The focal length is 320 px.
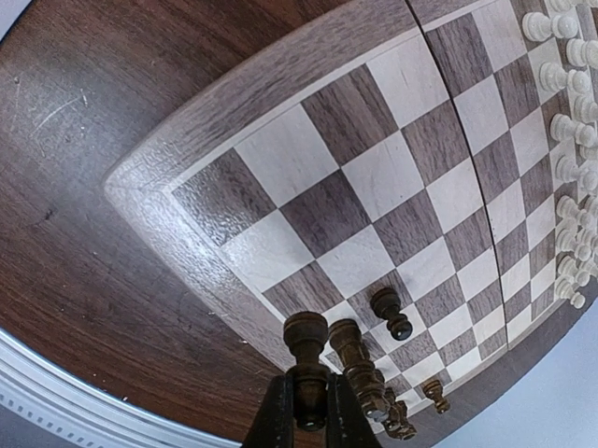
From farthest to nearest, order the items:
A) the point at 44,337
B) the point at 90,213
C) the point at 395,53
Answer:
the point at 44,337 > the point at 90,213 > the point at 395,53

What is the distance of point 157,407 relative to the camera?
0.204m

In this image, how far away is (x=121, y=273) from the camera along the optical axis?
0.151 meters

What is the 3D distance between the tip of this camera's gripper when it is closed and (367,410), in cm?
4.3

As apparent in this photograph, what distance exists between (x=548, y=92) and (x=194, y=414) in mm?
331

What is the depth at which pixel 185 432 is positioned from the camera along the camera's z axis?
22.4cm

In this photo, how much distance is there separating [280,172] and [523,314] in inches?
8.88

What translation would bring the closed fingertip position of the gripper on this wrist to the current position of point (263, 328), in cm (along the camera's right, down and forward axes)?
(-2.2, -0.1, 6.1)

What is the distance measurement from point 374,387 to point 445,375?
0.132 meters

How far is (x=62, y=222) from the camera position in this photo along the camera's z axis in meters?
0.132

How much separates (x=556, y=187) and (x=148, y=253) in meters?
0.244

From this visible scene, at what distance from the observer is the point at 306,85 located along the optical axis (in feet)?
0.354

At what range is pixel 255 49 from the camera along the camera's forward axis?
120 millimetres

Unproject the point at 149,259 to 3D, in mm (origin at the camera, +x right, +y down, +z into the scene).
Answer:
(-80, 19, 151)

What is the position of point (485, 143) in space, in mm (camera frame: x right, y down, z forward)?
(87, -38, 132)

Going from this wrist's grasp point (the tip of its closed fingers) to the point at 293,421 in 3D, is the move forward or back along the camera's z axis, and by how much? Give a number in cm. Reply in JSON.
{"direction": "back", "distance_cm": 2.6}

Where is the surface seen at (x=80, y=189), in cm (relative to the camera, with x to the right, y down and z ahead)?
(-10.8, -1.6, 12.7)

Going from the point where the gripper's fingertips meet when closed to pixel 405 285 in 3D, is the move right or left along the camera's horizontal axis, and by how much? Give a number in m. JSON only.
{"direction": "right", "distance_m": 0.052}

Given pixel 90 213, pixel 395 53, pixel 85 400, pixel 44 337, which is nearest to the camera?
pixel 395 53

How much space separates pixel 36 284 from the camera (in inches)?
5.55

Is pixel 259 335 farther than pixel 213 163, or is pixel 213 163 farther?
pixel 259 335

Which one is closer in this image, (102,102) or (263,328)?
(102,102)

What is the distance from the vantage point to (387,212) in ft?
0.451

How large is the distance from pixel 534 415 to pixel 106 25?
597mm

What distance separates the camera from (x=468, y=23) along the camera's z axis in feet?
0.348

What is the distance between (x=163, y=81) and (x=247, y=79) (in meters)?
0.044

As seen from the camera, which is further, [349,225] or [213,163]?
[349,225]
